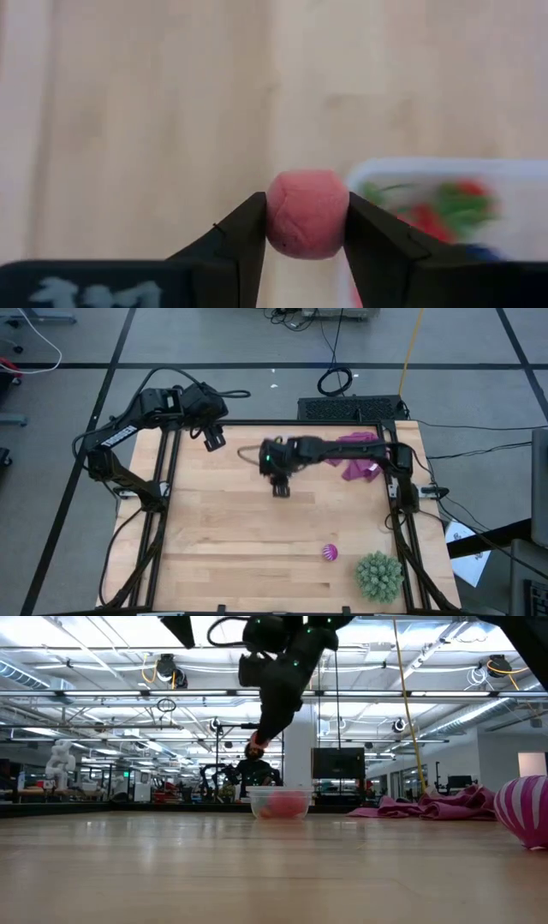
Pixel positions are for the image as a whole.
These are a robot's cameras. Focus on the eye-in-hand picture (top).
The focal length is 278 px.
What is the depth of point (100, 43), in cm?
23.4
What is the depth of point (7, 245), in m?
0.220
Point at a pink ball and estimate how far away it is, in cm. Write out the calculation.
Position in the image: (307, 213)
Edges: (307, 169), (307, 259)
Size in the image = 259 - 169 = 90 px
Actual size ~ 3.0 cm
Depth = focal length * actual size / size in the image = 278 * 3.0 / 90 = 9.3 cm
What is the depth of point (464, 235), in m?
0.189
